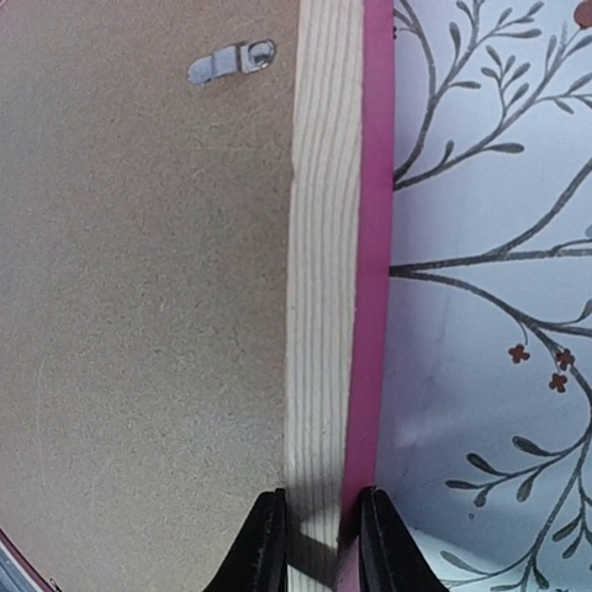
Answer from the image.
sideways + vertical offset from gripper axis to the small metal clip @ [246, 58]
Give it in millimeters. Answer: Move 20 millimeters left and 101 millimeters up.
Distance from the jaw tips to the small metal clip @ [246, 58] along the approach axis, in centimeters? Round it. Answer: Looks like 5 centimeters.
